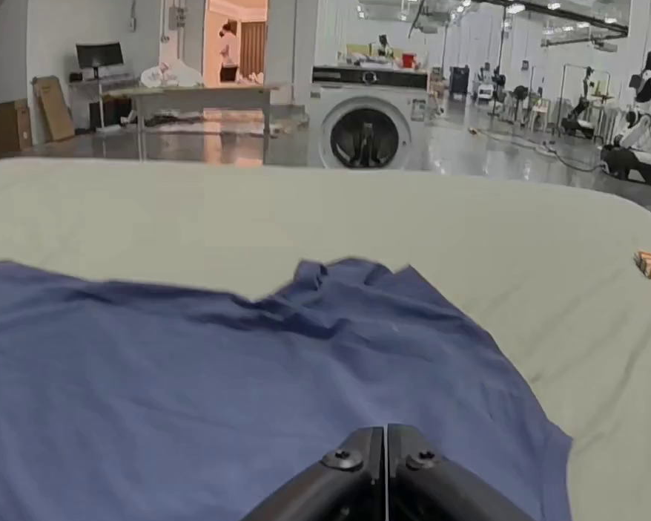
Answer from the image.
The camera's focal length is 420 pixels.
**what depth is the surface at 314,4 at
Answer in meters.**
5.99 m.

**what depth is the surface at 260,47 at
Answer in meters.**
6.70 m.

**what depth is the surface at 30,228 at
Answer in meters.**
0.65 m.

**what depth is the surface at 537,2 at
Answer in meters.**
6.29 m.

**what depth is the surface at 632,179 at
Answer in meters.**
3.84 m.

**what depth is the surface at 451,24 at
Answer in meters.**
6.67 m.

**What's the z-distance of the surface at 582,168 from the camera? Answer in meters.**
4.32 m.

